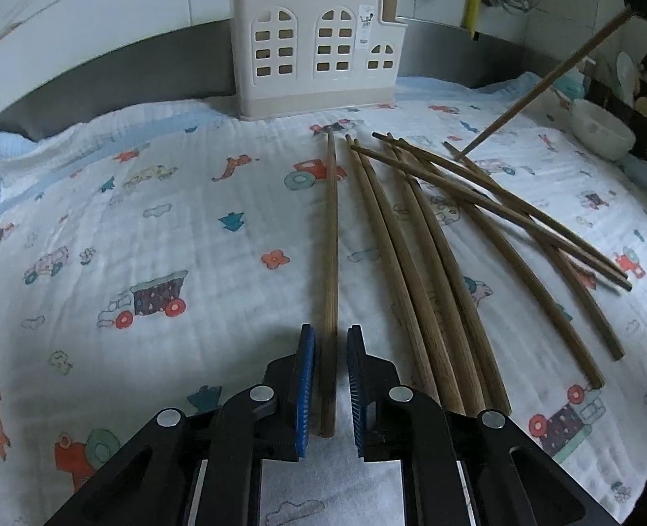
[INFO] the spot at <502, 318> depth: 13.1 centimeters
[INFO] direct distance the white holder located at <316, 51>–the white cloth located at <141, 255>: 24.5 centimeters
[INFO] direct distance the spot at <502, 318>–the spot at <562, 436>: 6.9 centimeters
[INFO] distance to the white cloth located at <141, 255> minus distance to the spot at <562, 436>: 7.1 centimeters
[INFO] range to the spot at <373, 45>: 26.1 centimeters
